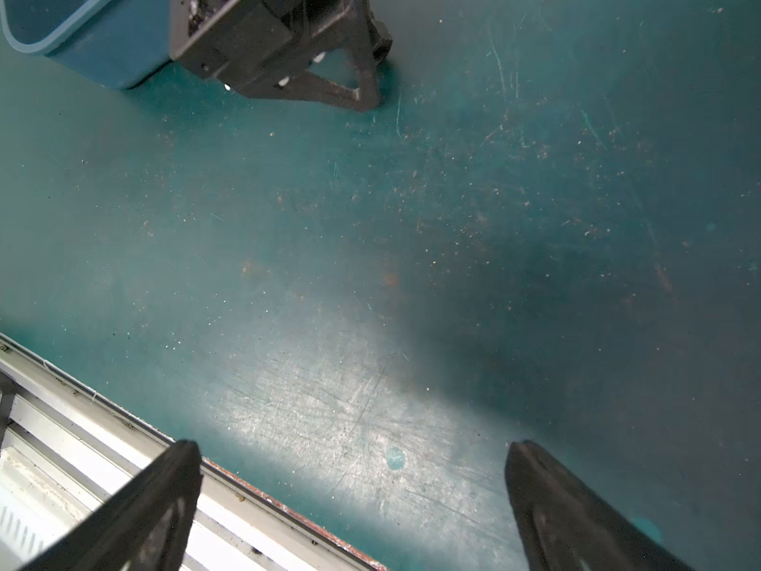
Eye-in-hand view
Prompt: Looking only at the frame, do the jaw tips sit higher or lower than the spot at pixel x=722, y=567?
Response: Higher.

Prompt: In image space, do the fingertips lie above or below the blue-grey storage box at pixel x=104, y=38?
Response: Below.

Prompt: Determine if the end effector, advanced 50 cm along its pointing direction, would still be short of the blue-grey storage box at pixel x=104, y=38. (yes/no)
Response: No.

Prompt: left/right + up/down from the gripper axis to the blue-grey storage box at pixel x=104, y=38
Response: Left 17.9 cm, up 13.1 cm.

